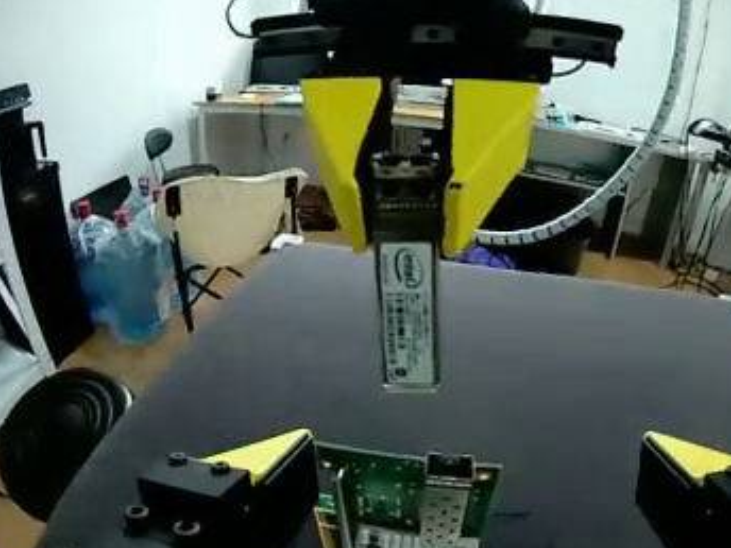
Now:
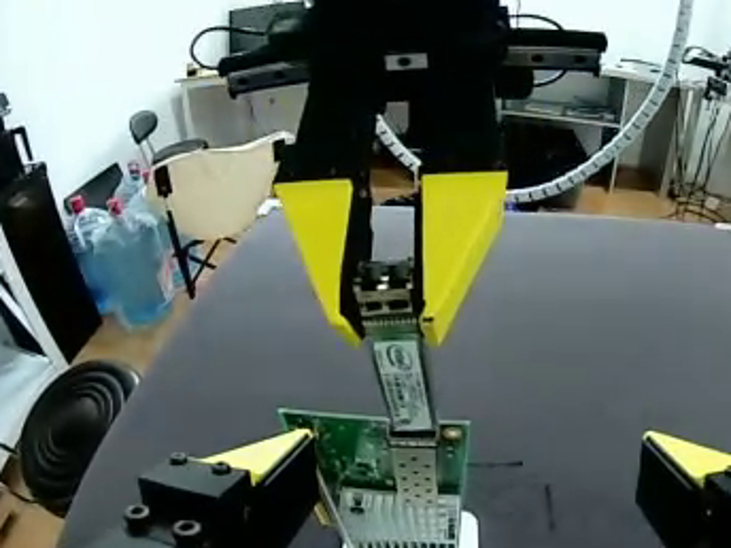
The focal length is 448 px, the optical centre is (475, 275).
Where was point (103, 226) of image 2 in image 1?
[106, 235]
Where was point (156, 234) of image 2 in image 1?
[158, 253]
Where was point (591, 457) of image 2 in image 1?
[594, 511]
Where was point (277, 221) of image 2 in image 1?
[289, 256]
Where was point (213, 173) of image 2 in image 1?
[223, 199]
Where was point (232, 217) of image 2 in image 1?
[237, 247]
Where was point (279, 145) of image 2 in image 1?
[292, 179]
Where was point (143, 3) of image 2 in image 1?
[172, 19]
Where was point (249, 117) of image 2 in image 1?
[263, 151]
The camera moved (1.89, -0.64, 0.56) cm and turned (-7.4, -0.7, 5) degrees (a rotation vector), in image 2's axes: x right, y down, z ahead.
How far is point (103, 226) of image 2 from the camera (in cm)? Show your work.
Match in image 1: (106, 235)
Lens distortion: too large to triangulate
Estimated depth: about 124.4 cm
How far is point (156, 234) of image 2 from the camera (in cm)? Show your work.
Match in image 1: (158, 253)
Lens distortion: too large to triangulate
Estimated depth: about 135.9 cm
